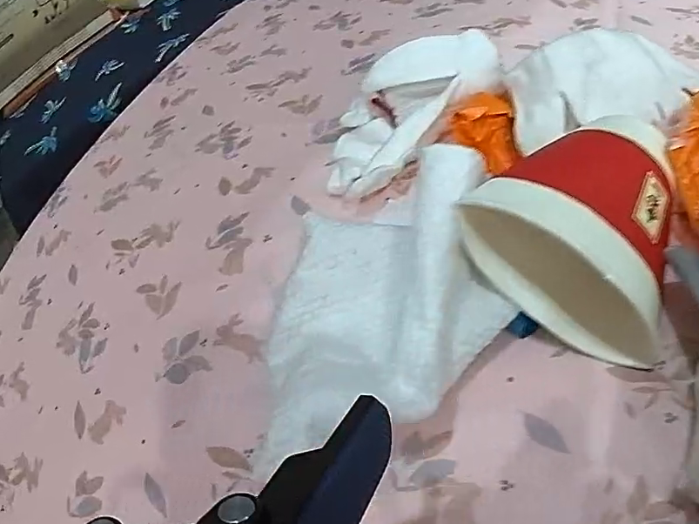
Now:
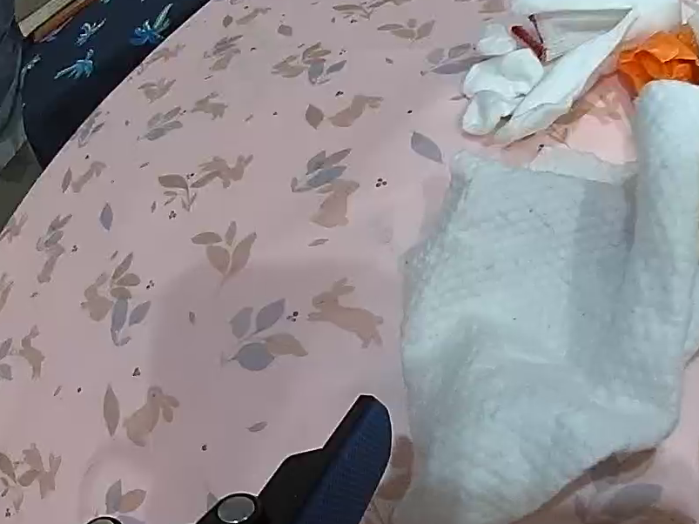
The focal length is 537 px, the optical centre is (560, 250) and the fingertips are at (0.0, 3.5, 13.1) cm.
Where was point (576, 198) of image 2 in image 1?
[389, 241]
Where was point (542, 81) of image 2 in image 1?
[385, 145]
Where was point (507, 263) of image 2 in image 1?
[337, 294]
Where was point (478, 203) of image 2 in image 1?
[316, 250]
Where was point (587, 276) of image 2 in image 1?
[394, 300]
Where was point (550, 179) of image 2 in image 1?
[369, 228]
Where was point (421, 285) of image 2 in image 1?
[279, 313]
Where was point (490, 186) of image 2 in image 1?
[324, 237]
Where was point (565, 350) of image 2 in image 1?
[377, 355]
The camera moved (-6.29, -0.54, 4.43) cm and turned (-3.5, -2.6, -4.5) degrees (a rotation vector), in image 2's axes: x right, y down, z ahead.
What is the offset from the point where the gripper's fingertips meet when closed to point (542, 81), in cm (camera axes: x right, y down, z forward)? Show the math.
In image 1: (385, 145)
Lens distortion: too large to triangulate
Depth by eye ≈ 20.3 cm
Right of the camera ≈ -0.7 cm
Down from the camera ≈ -6.6 cm
From the fingertips = (right, down, depth) − fingertips = (-0.7, -6.6, 20.3) − (0.0, 3.5, 13.1) = (-0.7, -10.1, 7.2) cm
Is that point where the fingertips would close? no
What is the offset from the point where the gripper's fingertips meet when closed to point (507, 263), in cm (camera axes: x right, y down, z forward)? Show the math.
In image 1: (337, 294)
Lens distortion: too large to triangulate
Depth by eye ≈ 15.2 cm
Right of the camera = (x − centre x) × depth / focal length = (507 − 560) × 15.2 / 537 = -1.5 cm
Down from the camera = (y − centre y) × depth / focal length = (263 − 250) × 15.2 / 537 = 0.4 cm
From the fingertips = (right, down, depth) − fingertips = (-1.5, 0.4, 15.2) − (0.0, 3.5, 13.1) = (-1.5, -3.1, 2.1) cm
Is that point where the fingertips would close? no
